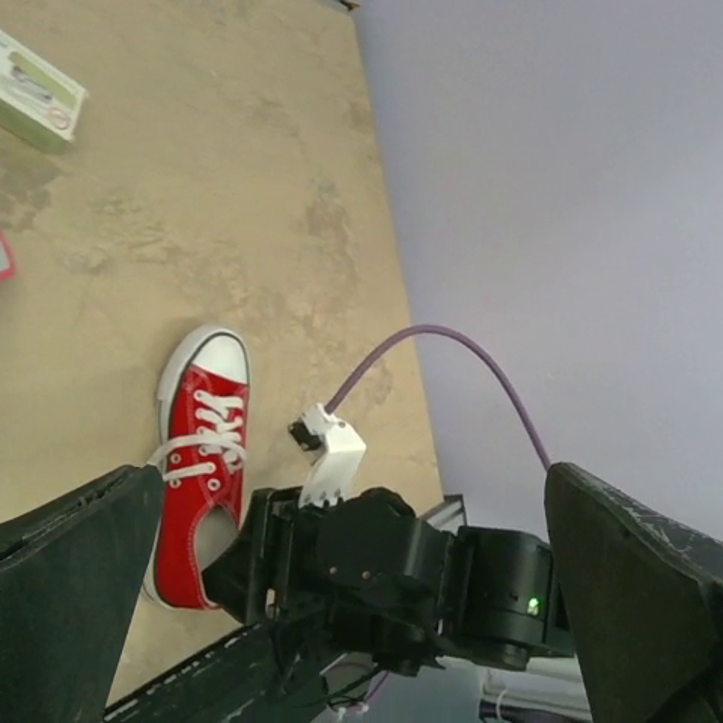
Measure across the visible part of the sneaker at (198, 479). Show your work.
Physical size ≈ 24.6 cm
Endpoints: (191, 608), (207, 325)
Size in the image = √((207 - 191)² + (608 - 325)²) = 283 px
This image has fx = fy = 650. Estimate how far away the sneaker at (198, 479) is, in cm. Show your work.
Depth = focal length × physical size / size in the image = 650 × 24.6 / 283 = 56.5 cm
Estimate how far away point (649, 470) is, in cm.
79.5
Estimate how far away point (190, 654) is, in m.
0.577
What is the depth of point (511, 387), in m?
0.883
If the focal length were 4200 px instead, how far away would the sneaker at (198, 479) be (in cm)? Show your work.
Depth = focal length × physical size / size in the image = 4200 × 24.6 / 283 = 365.1 cm
